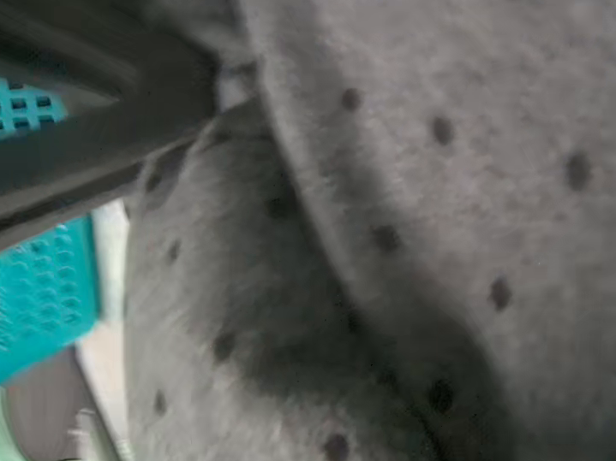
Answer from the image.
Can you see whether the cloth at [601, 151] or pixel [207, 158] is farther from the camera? Pixel [207, 158].
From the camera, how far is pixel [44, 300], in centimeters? 40.5 centimeters.
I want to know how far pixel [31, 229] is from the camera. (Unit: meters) 0.123 meters.
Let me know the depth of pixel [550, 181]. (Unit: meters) 0.064 meters.
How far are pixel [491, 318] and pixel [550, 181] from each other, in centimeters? 2.0 centimeters.
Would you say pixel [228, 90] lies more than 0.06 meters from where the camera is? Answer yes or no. Yes.
